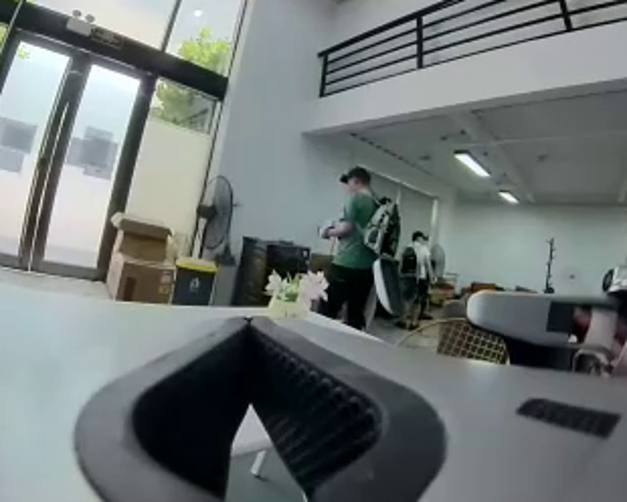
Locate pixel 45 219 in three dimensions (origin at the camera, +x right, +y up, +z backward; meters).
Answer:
(-2.566, 0.168, -2.278)

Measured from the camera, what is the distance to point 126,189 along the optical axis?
2.758 meters

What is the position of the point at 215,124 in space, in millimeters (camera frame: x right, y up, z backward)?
(-1149, 1493, -3293)

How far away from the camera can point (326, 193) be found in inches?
170.98

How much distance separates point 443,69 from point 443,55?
1.133ft

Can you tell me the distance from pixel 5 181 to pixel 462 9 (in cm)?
502.8

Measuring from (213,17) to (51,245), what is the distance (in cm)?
336.5

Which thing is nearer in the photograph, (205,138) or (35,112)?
(35,112)

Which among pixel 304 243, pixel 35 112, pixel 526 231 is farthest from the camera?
pixel 526 231

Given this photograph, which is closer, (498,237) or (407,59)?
(407,59)

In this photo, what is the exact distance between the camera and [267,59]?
3.302 meters

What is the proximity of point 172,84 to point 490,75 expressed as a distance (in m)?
3.277

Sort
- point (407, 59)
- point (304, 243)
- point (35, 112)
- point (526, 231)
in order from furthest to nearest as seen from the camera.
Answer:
1. point (526, 231)
2. point (304, 243)
3. point (407, 59)
4. point (35, 112)

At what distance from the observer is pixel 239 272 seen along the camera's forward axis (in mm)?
3296

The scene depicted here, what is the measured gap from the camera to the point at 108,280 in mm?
2643

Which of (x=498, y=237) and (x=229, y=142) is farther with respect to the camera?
(x=498, y=237)

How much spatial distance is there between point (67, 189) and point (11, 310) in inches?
105.62

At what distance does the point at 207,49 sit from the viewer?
3029 millimetres

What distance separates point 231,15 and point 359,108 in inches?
84.43

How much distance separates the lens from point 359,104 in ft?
10.709

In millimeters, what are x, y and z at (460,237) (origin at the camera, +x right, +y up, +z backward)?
(3385, 202, -7082)

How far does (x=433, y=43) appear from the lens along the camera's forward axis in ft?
9.238

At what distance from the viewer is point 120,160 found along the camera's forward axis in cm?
265.7
